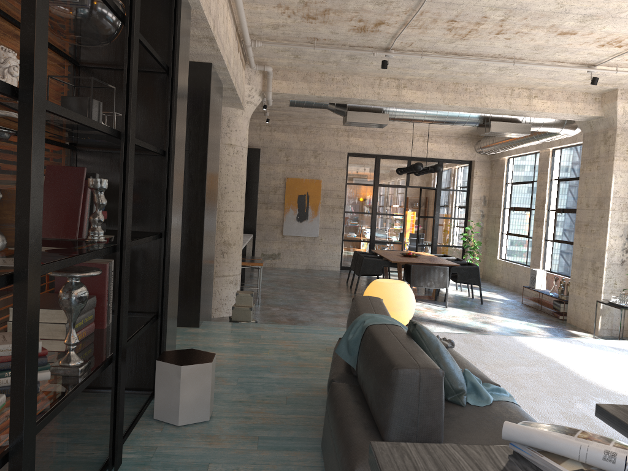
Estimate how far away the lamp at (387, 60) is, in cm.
663.4
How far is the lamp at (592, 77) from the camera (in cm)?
678.6
